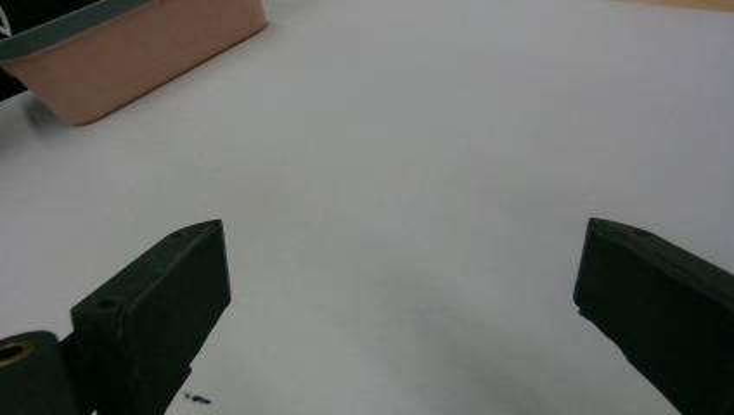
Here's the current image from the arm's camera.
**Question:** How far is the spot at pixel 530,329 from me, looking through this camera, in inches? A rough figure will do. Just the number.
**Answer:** 6

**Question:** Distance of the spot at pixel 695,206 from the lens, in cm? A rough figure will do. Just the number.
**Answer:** 18

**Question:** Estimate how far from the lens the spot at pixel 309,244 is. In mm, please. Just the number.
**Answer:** 211

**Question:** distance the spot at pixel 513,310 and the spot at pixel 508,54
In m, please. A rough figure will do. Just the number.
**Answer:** 0.22

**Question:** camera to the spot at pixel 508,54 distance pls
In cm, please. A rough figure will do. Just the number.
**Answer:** 30

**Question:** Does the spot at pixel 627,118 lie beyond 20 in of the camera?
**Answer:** No.

